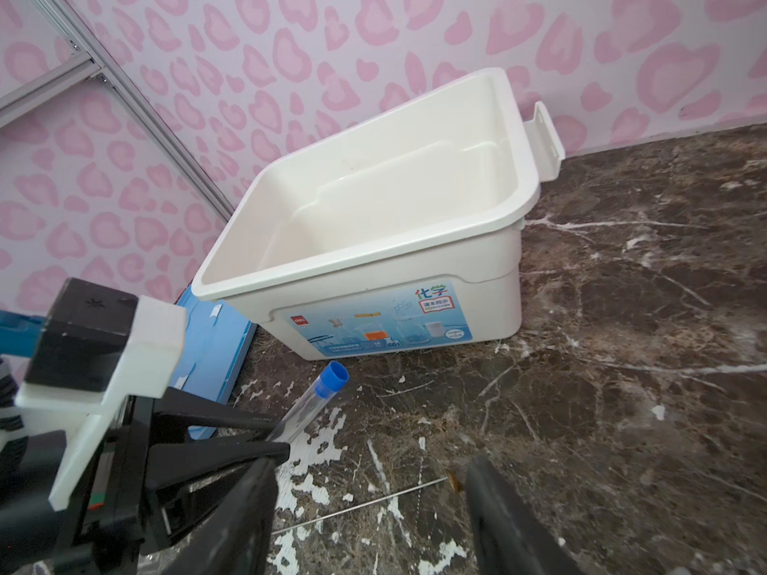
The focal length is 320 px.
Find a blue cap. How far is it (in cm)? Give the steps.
Position in the image: (333, 377)
Edge pixels: (318, 394), (343, 367)
Size in the image = √((343 − 318)² + (394 − 367)²) = 37 px
Real size ≈ 2.2 cm
Distance from the camera = focal length × real size ÷ size in the image = 320 × 2.2 ÷ 37 = 19.0 cm
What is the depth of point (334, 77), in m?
0.537
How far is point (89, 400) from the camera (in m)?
0.125
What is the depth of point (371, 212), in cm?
46.8
